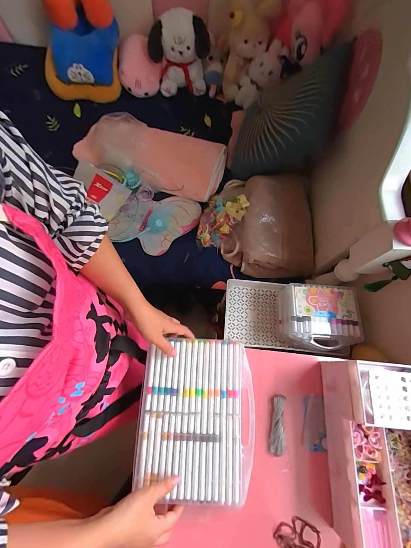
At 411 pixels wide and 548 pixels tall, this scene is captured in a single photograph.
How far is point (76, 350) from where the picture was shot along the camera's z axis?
29.9 centimetres

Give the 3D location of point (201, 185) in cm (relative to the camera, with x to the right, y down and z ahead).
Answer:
(-1.4, -34.9, 96.3)

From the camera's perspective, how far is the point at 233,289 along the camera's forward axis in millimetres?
773

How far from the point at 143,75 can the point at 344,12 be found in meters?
0.803

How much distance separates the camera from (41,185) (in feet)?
0.928

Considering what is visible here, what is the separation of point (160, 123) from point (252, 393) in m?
1.226

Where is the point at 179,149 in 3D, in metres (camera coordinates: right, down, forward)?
(-0.106, -0.506, 0.988)

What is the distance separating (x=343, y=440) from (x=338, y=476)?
2.34 inches

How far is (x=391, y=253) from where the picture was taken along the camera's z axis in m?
0.502

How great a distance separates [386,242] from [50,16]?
5.261ft

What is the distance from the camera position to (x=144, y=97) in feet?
3.756

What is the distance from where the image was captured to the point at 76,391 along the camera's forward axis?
12.12 inches

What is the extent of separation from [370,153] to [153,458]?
0.876m

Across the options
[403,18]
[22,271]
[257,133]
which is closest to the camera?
[22,271]

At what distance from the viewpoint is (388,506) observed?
1.294 feet

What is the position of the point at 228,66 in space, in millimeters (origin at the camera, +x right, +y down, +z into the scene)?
(103, -945, 1109)

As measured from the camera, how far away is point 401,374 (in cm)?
41.7

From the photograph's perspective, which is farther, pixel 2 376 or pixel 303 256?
pixel 303 256

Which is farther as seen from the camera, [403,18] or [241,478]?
[403,18]

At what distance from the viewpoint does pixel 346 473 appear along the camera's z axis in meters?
0.417

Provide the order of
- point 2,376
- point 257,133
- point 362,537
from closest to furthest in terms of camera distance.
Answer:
point 2,376 < point 362,537 < point 257,133

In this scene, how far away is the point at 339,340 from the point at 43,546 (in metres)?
0.647

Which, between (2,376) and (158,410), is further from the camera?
(158,410)
